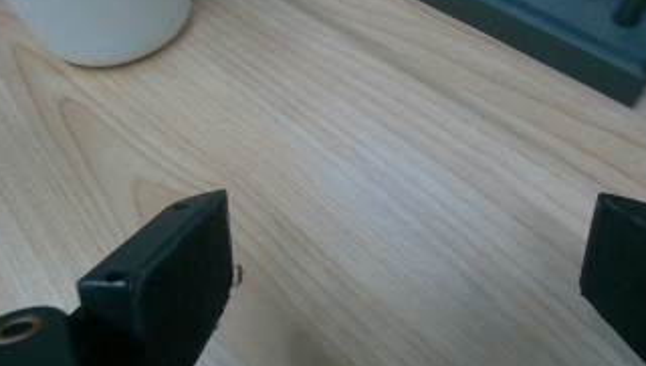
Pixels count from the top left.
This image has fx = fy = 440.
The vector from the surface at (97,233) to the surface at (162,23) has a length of 92 mm.
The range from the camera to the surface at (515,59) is 168 mm.
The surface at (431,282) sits 122 mm from the camera.
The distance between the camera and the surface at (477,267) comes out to 123 mm.
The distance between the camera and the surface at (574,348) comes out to 107 mm.
